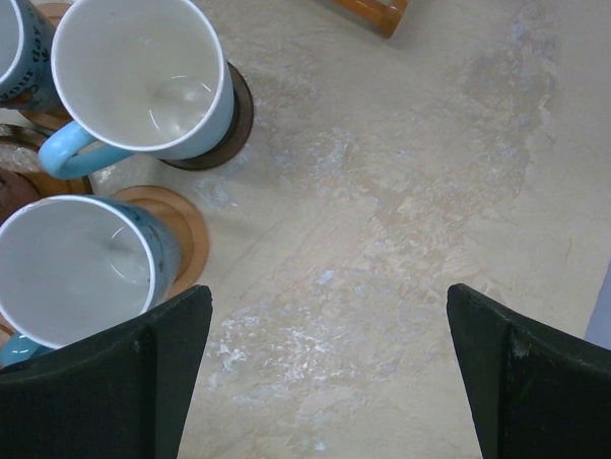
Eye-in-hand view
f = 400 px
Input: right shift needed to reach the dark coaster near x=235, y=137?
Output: no
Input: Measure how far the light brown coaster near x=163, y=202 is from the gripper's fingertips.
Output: 207 mm
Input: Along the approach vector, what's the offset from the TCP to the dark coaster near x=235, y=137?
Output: 177 mm
